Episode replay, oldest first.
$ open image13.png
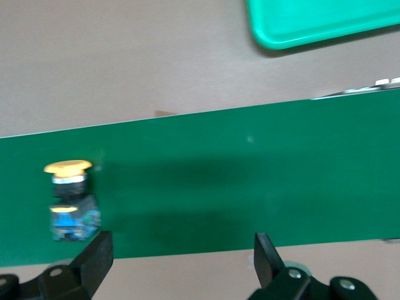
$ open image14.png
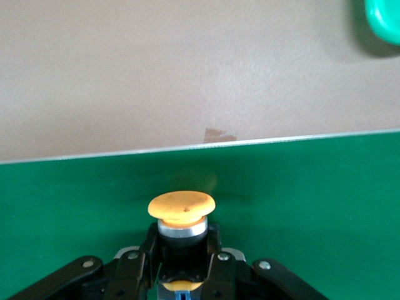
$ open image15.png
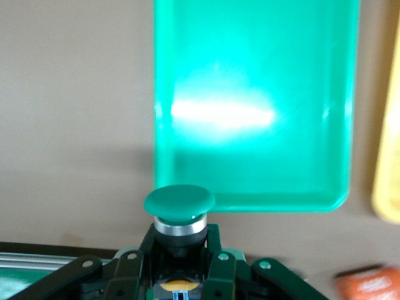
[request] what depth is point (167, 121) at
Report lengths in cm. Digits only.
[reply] 32.0
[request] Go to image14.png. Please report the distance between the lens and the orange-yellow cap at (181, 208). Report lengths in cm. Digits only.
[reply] 13.3
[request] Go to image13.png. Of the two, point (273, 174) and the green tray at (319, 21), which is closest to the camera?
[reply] point (273, 174)
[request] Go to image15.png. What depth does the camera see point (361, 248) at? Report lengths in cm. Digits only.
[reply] 34.7
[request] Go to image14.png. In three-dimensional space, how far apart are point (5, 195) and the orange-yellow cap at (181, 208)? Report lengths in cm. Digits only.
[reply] 13.6
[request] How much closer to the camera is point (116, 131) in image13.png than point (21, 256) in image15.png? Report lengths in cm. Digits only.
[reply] 4.4
